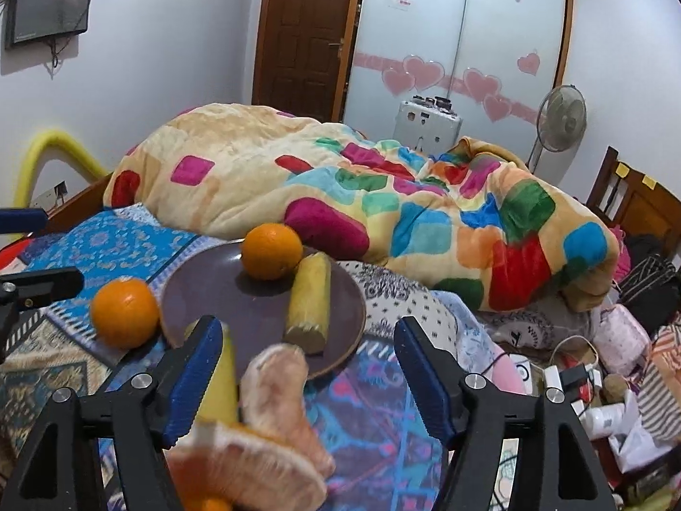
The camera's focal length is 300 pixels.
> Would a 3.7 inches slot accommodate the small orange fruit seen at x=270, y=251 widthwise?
Yes
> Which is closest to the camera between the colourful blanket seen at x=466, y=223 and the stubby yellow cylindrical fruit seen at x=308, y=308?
stubby yellow cylindrical fruit
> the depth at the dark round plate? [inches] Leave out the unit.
11.9
